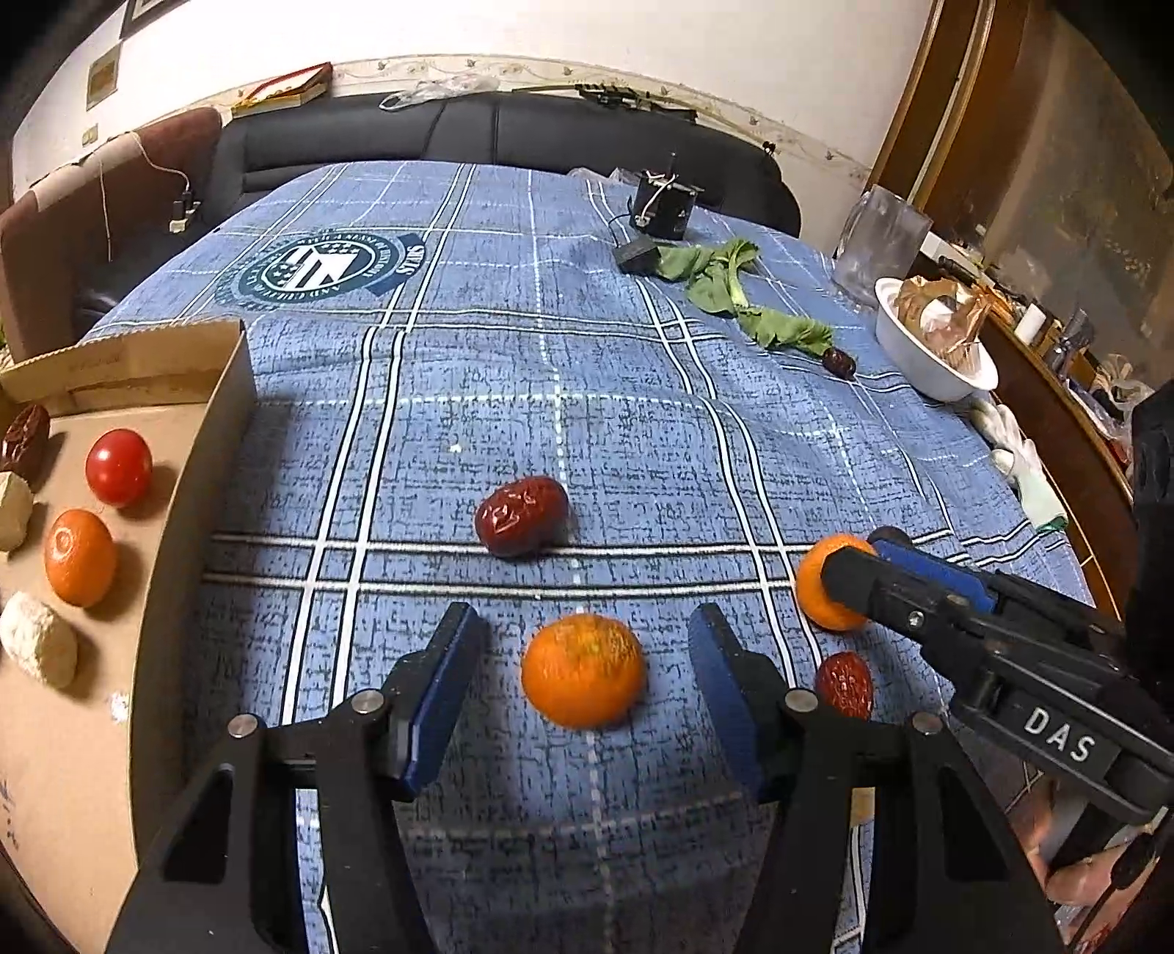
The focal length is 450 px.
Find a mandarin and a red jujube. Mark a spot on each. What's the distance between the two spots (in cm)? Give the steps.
Mandarin: pixel (584, 681), depth: about 10.1 cm
Red jujube: pixel (522, 516), depth: about 13.4 cm
Difference across the image: about 4.2 cm
Depth difference = 13.4 - 10.1 = 3.3 cm
Total distance = sqrt(difference across the image^2 + depth difference^2) = sqrt(4.2^2 + 3.3^2) = 5.3 cm
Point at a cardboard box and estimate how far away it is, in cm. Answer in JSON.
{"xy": [213, 412], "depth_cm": 11.0}
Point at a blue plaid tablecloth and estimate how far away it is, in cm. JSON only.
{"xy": [588, 368], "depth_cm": 21.3}
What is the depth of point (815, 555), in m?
0.15
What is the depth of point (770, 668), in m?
0.09
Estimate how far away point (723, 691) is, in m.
0.09
